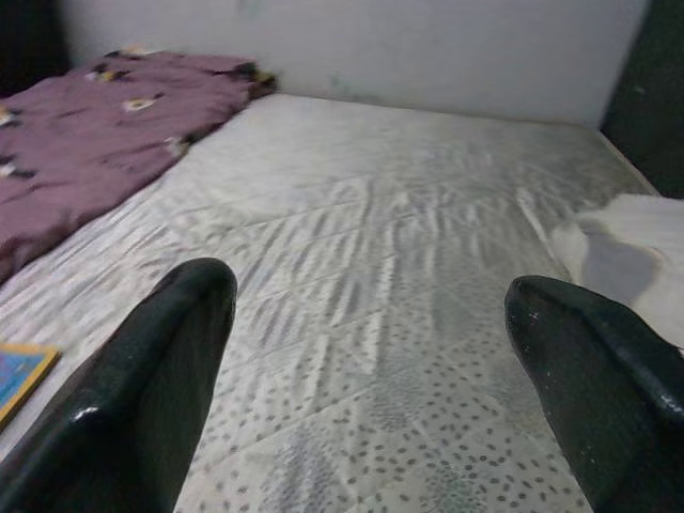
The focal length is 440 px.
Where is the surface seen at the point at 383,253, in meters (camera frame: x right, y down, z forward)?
(0.062, -0.004, 0.716)

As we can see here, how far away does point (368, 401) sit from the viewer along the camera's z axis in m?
0.48

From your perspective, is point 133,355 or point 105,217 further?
point 105,217

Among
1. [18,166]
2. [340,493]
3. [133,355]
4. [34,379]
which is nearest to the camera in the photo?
[133,355]

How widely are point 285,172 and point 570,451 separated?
0.91m

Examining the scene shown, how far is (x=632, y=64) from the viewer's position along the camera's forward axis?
1159mm

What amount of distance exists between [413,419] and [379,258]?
296 mm

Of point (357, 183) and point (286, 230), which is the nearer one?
point (286, 230)

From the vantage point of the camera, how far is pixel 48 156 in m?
0.90

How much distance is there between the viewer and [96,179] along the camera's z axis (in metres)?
0.83

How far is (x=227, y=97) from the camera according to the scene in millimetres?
1250

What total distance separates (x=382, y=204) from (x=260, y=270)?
1.005ft

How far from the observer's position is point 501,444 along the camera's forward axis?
450mm

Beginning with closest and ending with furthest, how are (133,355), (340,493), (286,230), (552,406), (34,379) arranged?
(133,355) → (552,406) → (340,493) → (34,379) → (286,230)

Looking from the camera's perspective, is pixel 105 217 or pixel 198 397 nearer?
pixel 198 397

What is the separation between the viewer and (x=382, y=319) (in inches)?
23.21

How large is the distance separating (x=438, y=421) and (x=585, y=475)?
41.9 centimetres

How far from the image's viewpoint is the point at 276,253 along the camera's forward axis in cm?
69.6

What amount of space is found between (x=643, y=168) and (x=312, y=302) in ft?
3.00

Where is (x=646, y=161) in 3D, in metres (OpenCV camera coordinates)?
(0.715, -0.225, 1.031)

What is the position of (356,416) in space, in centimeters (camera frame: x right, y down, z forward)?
(1.2, 17.0, 46.3)

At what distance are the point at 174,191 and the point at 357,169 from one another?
0.39 m

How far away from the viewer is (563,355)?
0.263 ft
